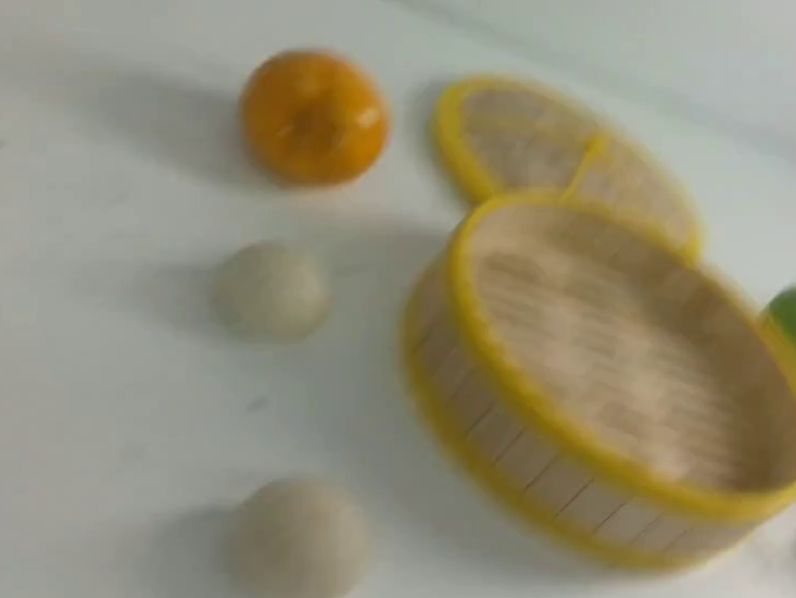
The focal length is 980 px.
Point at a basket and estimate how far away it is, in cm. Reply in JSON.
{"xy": [564, 434], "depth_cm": 40.5}
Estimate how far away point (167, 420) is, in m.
0.399
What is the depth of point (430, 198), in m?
0.597
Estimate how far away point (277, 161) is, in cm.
52.2
